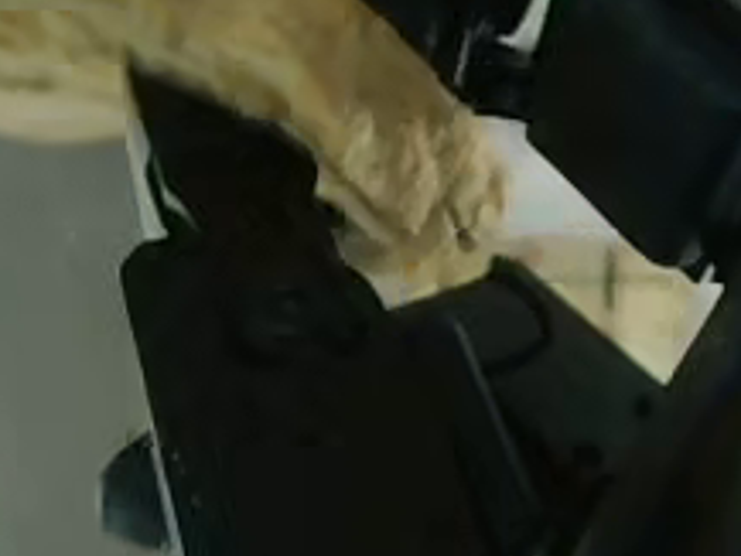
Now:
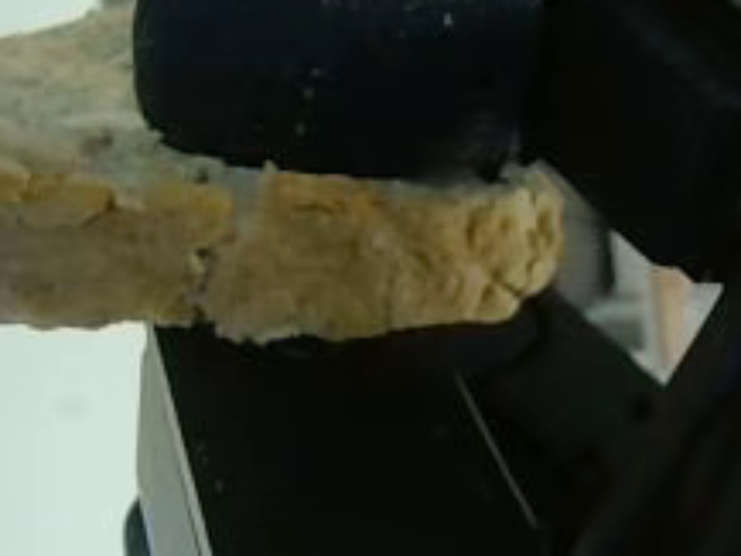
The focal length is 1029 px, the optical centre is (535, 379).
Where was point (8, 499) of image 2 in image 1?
out of view
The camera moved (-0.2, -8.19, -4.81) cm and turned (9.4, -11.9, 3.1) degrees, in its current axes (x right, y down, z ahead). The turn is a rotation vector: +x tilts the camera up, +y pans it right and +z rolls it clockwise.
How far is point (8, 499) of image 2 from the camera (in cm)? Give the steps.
Same point in image 1: out of view, so can't triangulate
Depth by eye ~ 51.9 cm
